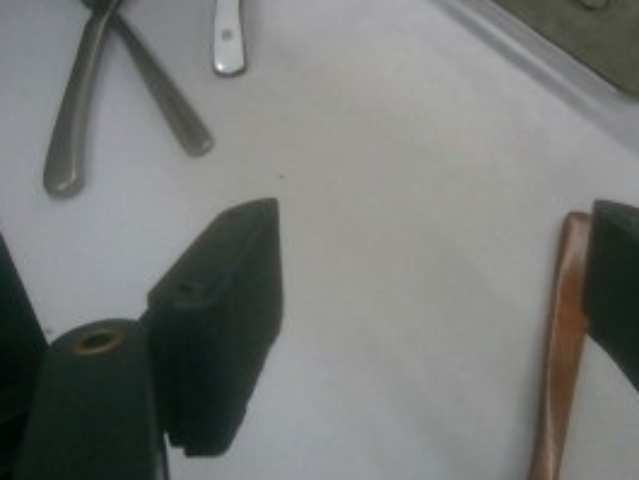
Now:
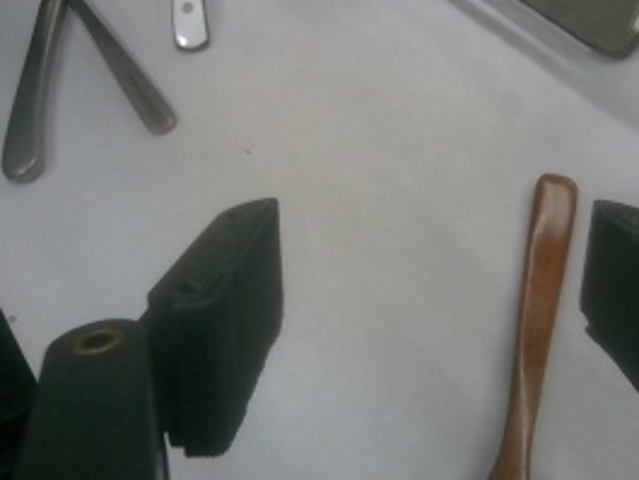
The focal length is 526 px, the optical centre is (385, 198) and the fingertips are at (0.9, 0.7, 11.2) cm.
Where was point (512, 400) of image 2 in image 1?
[539, 435]
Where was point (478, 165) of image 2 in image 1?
[506, 199]
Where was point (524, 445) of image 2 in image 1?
out of view
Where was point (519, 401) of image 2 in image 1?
[546, 436]
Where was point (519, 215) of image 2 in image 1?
[546, 252]
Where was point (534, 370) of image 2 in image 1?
[560, 405]
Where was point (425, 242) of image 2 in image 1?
[452, 273]
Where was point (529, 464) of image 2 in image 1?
out of view
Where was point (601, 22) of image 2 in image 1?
[628, 65]
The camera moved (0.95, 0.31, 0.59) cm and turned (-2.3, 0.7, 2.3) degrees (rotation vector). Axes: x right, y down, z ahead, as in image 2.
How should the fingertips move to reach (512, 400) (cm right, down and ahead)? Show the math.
Match in image 1: (539, 435)
Lens distortion: small
Corrected for the turn = (539, 435) rotated by (2.3, -0.7, -2.3) degrees = (538, 403)
Parallax in x = 538 - 512 = 26 px
Pixels from centre = 538 - 385 = 153 px
Depth = (focal length * move right - pixels from centre * move ahead) / parallax = (526 * 0.95 - 153 * 0.59) / 26 = (499.7 - 90.27) / 26 = 409.43 / 26 = 15.7 cm
Right of the camera = (x - centre x) * depth / focal length = (512 - 385) * 15.7 / 526 = 3.8 cm
Down from the camera = (y - centre y) * depth / focal length = (400 - 198) * 15.7 / 526 = 6.0 cm
From the fingertips = (right, down, depth) - fingertips = (3.8, 6.0, 15.7) - (0.9, 0.7, 11.2) = (2.9, 5.3, 4.5) cm
Is that point where the fingertips would close? no
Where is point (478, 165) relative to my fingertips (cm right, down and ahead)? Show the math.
Match in image 1: (506, 199)
Lens distortion: small
Corrected for the turn = (506, 199) rotated by (2.3, -0.7, -2.3) degrees = (499, 173)
Parallax in x = 499 - 478 = 21 px
Pixels from centre = 499 - 385 = 114 px
Depth = (focal length * move right - pixels from centre * move ahead) / parallax = (526 * 0.95 - 114 * 0.59) / 21 = (499.7 - 67.26) / 21 = 432.44 / 21 = 20.6 cm
Right of the camera = (x - centre x) * depth / focal length = (478 - 385) * 20.6 / 526 = 3.6 cm
Down from the camera = (y - centre y) * depth / focal length = (165 - 198) * 20.6 / 526 = -1.3 cm
From the fingertips = (right, down, depth) - fingertips = (3.6, -1.3, 20.6) - (0.9, 0.7, 11.2) = (2.7, -2.0, 9.4) cm
Is that point where the fingertips would close? no
